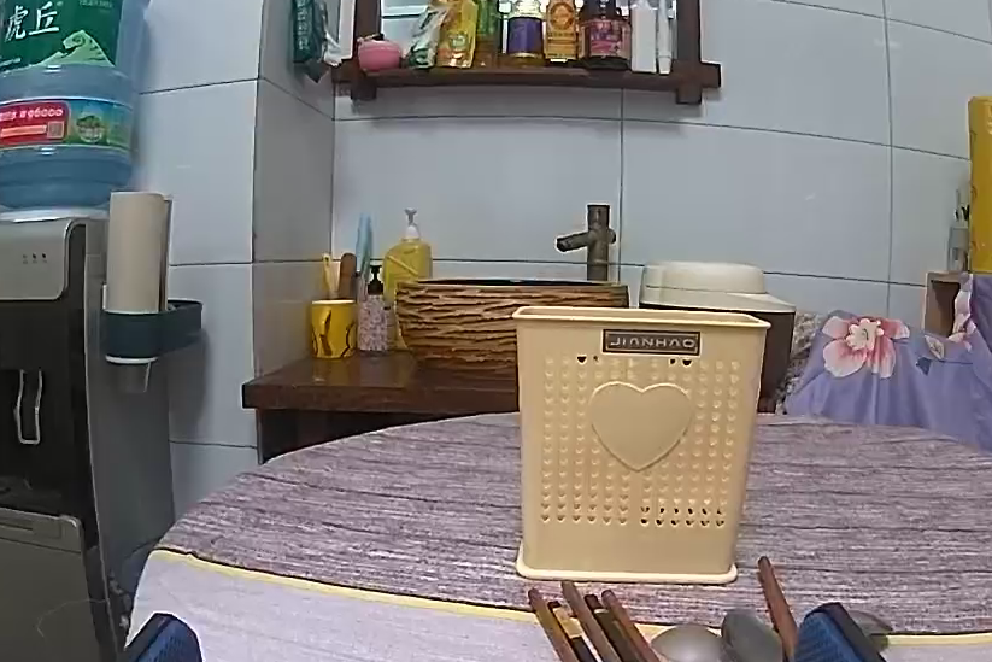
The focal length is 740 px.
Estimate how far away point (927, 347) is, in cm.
98.1
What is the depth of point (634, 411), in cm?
39.8
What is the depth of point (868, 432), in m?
0.762
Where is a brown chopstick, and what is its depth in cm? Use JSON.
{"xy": [552, 626], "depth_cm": 35.9}
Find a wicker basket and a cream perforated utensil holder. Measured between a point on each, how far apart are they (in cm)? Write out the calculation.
Wicker basket: pixel (451, 321), depth ≈ 108.6 cm
Cream perforated utensil holder: pixel (639, 403), depth ≈ 39.7 cm
Difference across the image ≈ 18.9 cm
Depth difference = 108.6 − 39.7 = 68.9 cm
Straight-line distance = √(difference across the image² + depth difference²) = √(18.9² + 68.9²) = 71.4 cm
